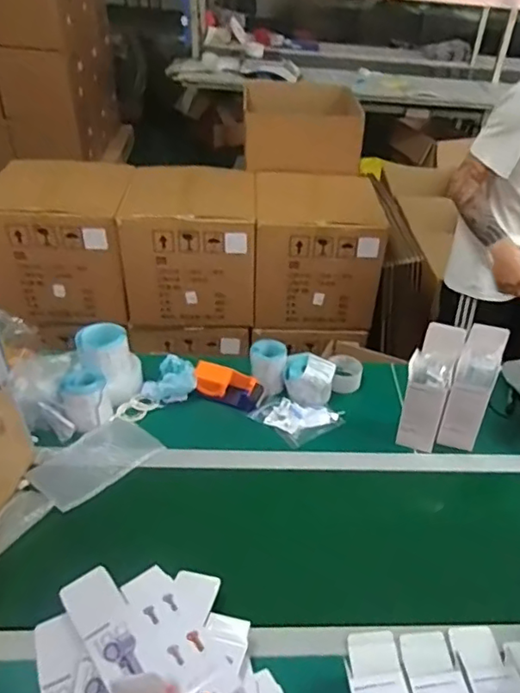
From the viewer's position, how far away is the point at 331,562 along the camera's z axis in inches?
31.71

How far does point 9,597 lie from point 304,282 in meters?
1.17

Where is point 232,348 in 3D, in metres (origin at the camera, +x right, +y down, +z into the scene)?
(-0.085, 0.008, 1.874)

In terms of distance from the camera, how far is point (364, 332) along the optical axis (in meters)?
1.84

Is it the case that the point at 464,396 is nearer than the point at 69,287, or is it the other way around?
the point at 464,396

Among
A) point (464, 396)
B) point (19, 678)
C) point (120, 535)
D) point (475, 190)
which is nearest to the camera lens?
point (19, 678)

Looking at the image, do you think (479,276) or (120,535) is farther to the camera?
(479,276)

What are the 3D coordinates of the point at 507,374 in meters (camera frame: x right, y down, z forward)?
(0.570, 0.063, 1.247)

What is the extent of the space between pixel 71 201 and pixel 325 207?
708 millimetres

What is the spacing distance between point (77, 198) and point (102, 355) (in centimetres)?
66.6

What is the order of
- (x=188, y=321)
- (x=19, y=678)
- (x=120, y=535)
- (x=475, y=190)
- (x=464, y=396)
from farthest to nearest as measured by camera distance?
1. (x=188, y=321)
2. (x=475, y=190)
3. (x=464, y=396)
4. (x=120, y=535)
5. (x=19, y=678)

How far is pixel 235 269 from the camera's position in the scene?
1709 millimetres

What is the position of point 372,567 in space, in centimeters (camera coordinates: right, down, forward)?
(16.6, 32.6, 79.6)

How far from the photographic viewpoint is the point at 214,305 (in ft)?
5.85

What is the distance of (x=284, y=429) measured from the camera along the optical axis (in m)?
1.12

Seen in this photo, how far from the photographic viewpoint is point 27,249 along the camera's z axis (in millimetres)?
1666

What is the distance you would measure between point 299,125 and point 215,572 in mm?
1582

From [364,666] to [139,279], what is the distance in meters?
1.27

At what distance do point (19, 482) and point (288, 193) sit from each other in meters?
1.15

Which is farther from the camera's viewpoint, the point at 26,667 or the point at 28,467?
the point at 28,467

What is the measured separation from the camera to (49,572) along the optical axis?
856 mm

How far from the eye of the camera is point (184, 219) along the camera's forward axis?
162.4 cm

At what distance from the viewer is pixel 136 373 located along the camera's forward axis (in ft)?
3.96
